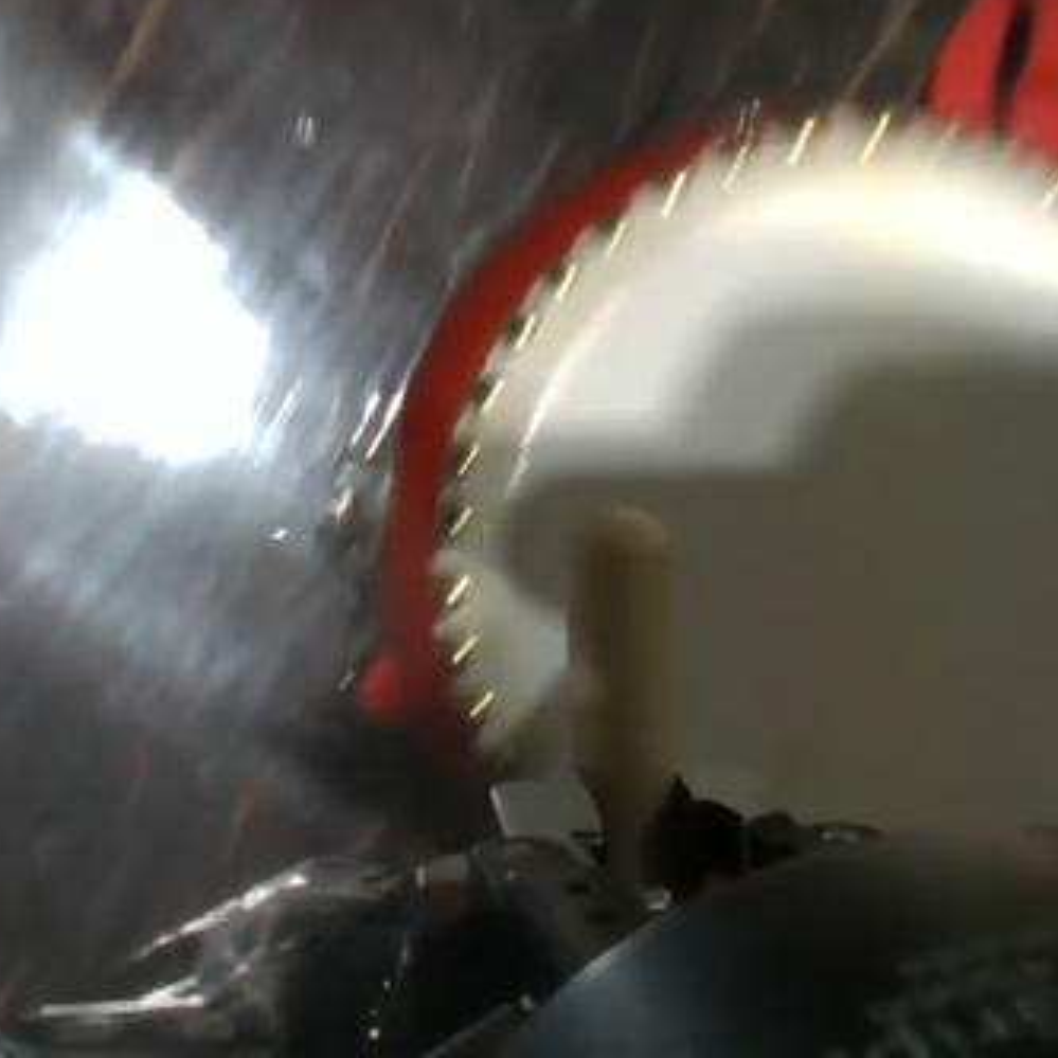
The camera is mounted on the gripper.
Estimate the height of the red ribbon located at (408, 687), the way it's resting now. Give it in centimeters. 9.2 centimetres
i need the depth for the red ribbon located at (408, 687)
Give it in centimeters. 31.6 centimetres
